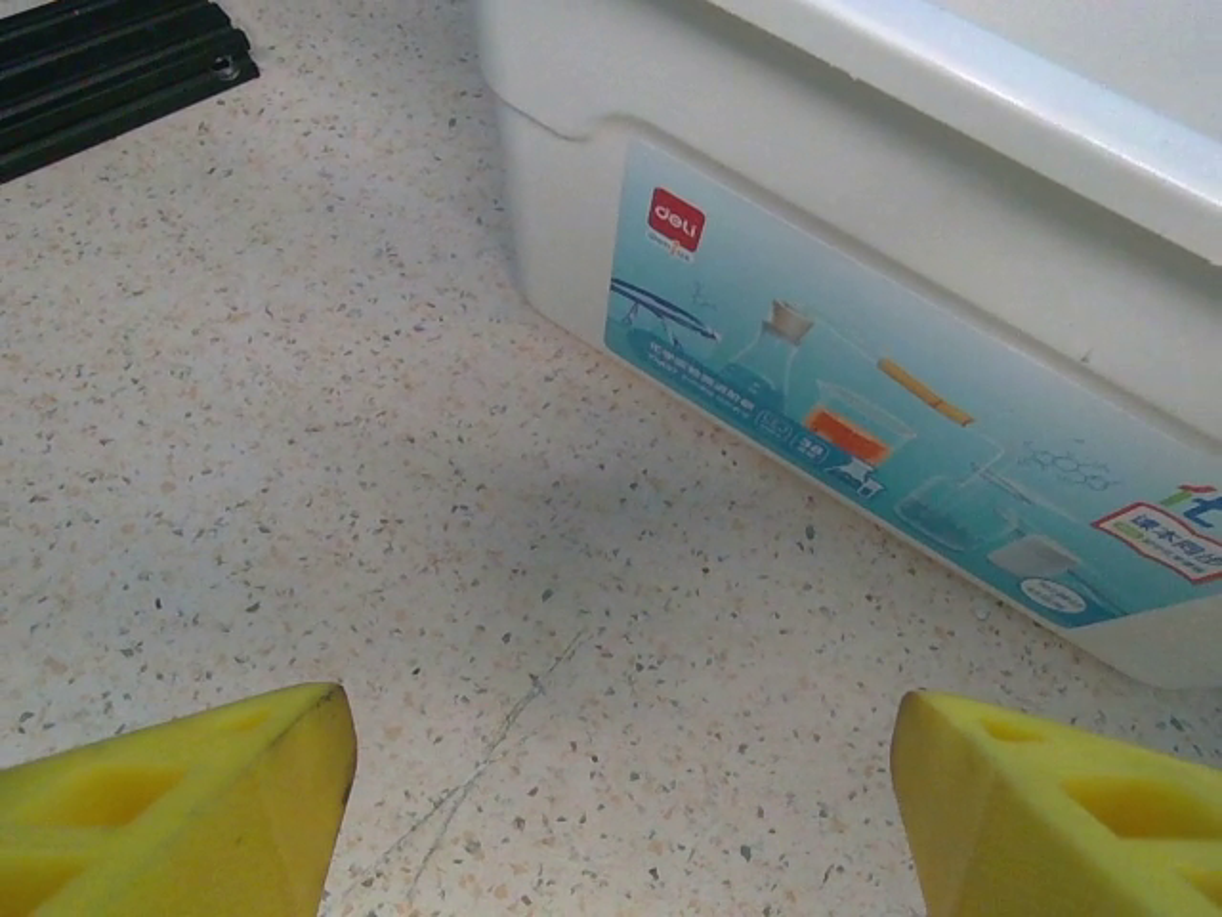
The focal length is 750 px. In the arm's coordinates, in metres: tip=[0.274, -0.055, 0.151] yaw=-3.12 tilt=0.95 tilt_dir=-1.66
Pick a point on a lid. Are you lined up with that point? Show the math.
Lid: at (1096, 94)
Going straight down, the gripper lands at: (552, 786)
Gap right in the picture: about 0.067 m
Gap up in the picture: about 0.088 m
Picture right, in the arm's axes = (cos(yaw), sin(yaw)) = (cos(-3.12), sin(-3.12)) = (-1.000, -0.022)
Picture up, in the arm's axes = (-sin(yaw), cos(yaw)) = (0.022, -1.000)
Move = gap right * picture right + gap up * picture up = 0.067 * (-1.000, -0.022) + 0.088 * (0.022, -1.000) = (-0.065, -0.089) m
Goal = tip + move = (0.274, -0.055) + (-0.065, -0.089) = (0.209, -0.144) m
Length of the move = sqrt((-0.065)^2 + (-0.089)^2) = 0.110 m
Lined up (within 0.02 m)? 0.110 >= 0.02, so no
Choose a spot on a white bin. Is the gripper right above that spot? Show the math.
White bin: at (909, 239)
Going straight down, the gripper lands at: (552, 786)
Gap right in the picture: about 0.062 m
Gap up in the picture: about 0.100 m
Picture right, in the arm's axes = (cos(yaw), sin(yaw)) = (cos(-3.12), sin(-3.12)) = (-1.000, -0.022)
Picture up, in the arm's axes = (-sin(yaw), cos(yaw)) = (0.022, -1.000)
Move = gap right * picture right + gap up * picture up = 0.062 * (-1.000, -0.022) + 0.100 * (0.022, -1.000) = (-0.060, -0.101) m
Goal = tip + move = (0.274, -0.055) + (-0.060, -0.101) = (0.214, -0.156) m
Length of the move = sqrt((-0.060)^2 + (-0.101)^2) = 0.117 m
Lined up (within 0.02 m)? 0.117 >= 0.02, so no
